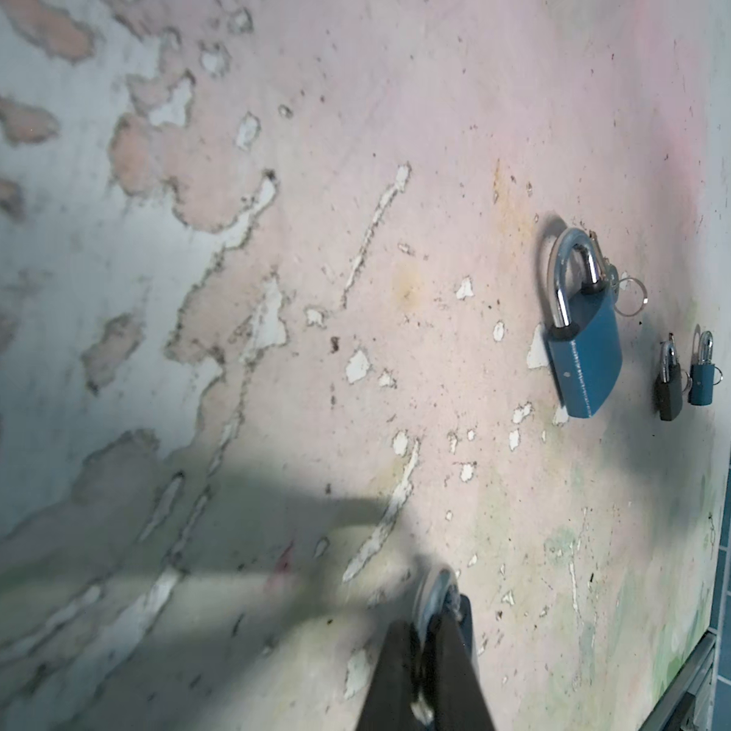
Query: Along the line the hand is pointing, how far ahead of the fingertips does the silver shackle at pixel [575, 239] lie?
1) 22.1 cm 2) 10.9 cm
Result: 2
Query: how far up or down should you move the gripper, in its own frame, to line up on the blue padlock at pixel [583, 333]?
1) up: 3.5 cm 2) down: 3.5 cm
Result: 1
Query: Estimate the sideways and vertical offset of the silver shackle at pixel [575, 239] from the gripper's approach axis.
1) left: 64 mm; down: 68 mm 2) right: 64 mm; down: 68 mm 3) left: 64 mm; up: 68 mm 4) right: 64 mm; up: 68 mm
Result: 4
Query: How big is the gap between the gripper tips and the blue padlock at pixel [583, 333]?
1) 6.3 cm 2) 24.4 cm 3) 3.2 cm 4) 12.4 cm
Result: 4
